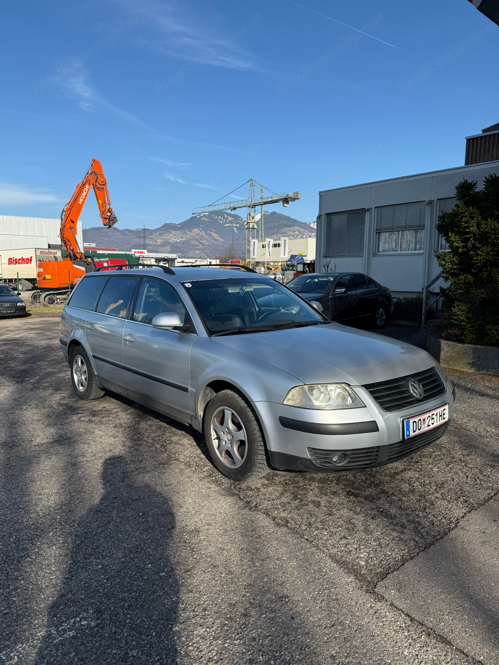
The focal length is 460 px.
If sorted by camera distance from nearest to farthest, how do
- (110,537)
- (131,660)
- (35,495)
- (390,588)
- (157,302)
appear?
(131,660) → (390,588) → (110,537) → (35,495) → (157,302)

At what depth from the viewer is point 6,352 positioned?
31.7 ft

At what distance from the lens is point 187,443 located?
4.49 meters

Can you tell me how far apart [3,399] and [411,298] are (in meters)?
12.0

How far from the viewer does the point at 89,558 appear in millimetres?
2658

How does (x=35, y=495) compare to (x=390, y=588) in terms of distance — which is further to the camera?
(x=35, y=495)

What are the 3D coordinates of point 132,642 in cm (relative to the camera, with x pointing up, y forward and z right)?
(-140, 206, -53)

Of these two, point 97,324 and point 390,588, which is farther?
point 97,324

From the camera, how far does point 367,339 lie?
3992 mm

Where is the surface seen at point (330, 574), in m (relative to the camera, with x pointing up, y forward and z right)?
(-1.33, 2.52, 0.44)

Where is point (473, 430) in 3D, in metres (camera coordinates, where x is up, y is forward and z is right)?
(-1.01, 4.71, 2.30)

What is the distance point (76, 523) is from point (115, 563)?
585 millimetres

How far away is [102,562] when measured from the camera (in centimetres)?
262

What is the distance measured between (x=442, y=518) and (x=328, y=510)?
0.75 meters

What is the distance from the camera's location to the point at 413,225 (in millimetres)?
15266

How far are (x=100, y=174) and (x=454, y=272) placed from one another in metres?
20.2

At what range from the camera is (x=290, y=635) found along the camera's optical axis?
6.88ft

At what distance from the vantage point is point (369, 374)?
327 centimetres

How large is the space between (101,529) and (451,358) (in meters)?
6.09

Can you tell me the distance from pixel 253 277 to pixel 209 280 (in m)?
0.58

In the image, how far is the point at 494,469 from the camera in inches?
149

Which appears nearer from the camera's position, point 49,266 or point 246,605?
point 246,605

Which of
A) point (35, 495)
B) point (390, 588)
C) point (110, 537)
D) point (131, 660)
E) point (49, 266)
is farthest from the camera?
point (49, 266)
